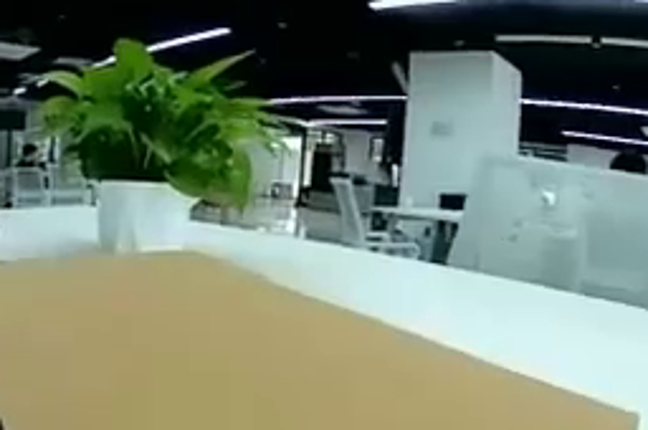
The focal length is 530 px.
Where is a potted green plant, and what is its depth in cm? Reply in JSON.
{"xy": [158, 137], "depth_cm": 69.8}
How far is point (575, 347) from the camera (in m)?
0.510
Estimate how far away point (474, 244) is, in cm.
101.8
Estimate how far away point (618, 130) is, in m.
4.721
